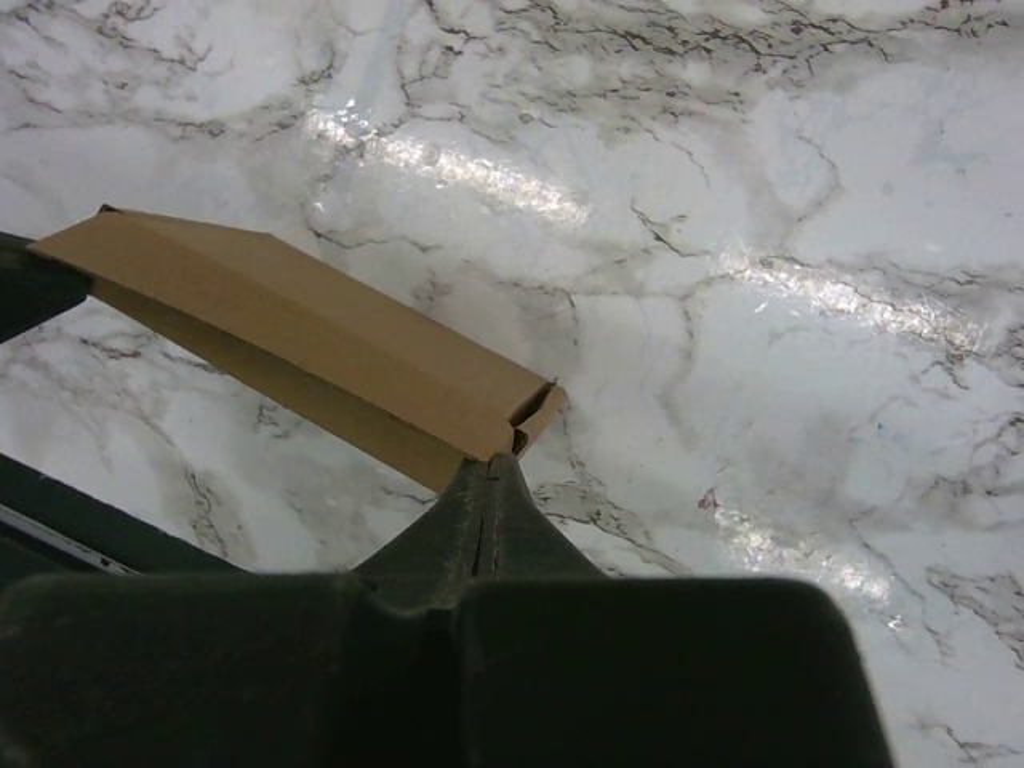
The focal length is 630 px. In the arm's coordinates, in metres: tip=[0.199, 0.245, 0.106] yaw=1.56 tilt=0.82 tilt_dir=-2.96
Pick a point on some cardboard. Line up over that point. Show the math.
Cardboard: at (389, 380)
Where the gripper would land: (550, 420)
Error right in the picture ≈ -0.026 m
Error up in the picture ≈ 0.022 m
Picture right, in the arm's axes = (cos(yaw), sin(yaw)) = (cos(1.56), sin(1.56)) = (0.011, 1.000)
Picture up, in the arm's axes = (-sin(yaw), cos(yaw)) = (-1.000, 0.011)
Move = error right × picture right + error up × picture up = -0.026 × (0.011, 1.000) + 0.022 × (-1.000, 0.011) = (-0.022, -0.026) m
Goal = tip + move = (0.199, 0.245) + (-0.022, -0.026) = (0.177, 0.219) m
Distance to move = √((-0.022)² + (-0.026)²) = 0.034 m
Already lined up (within 0.02 m)? 0.034 ≥ 0.02, so no
